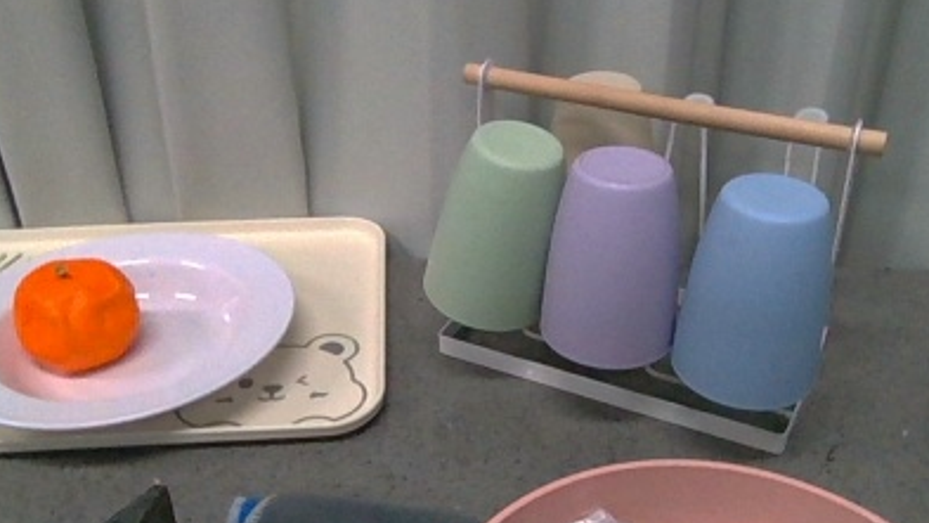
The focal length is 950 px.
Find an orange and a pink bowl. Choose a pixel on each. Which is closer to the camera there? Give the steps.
Orange: pixel (74, 306), depth ≈ 57.9 cm
Pink bowl: pixel (693, 507), depth ≈ 38.9 cm
Comparison: 38.9 < 57.9
Answer: pink bowl
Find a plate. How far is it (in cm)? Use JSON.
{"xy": [216, 299], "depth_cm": 67.2}
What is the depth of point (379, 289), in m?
0.696
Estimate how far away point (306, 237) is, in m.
0.769
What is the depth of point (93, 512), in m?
0.511
